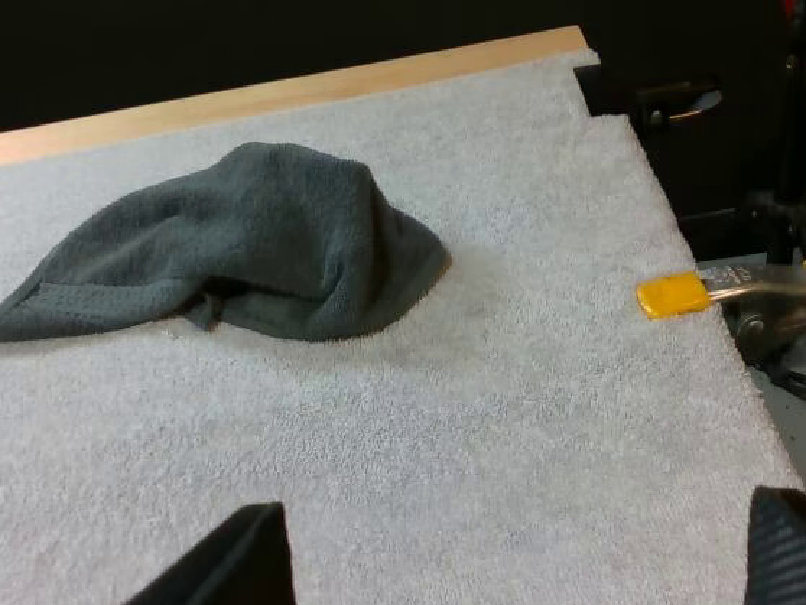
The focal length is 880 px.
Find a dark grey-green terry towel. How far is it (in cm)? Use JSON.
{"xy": [280, 241], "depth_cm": 46.1}
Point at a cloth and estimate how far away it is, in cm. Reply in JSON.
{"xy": [514, 475], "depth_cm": 38.8}
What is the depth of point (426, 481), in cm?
39.1
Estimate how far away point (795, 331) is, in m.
0.481
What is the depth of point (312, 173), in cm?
46.8
